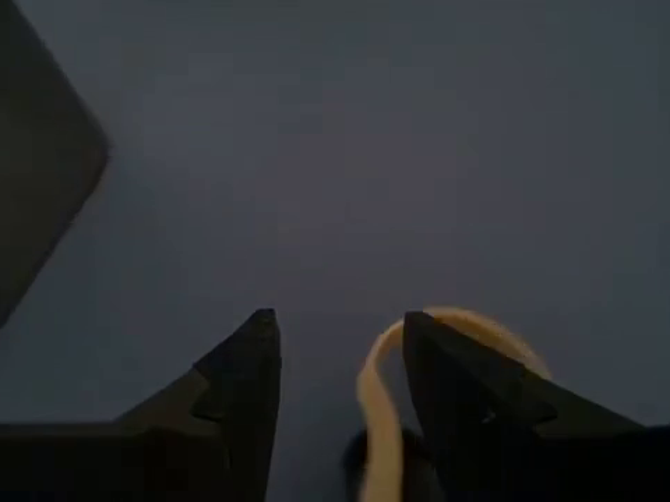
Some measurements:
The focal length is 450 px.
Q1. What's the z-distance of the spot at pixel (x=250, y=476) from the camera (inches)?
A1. 2.9

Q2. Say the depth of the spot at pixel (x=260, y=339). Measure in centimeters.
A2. 8.6

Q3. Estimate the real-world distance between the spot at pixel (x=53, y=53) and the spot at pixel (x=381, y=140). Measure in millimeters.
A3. 147

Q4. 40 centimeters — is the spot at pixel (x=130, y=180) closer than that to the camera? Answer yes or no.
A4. Yes

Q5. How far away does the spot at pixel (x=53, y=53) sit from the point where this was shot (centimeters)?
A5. 18.7

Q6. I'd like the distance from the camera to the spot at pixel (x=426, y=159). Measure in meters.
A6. 0.172

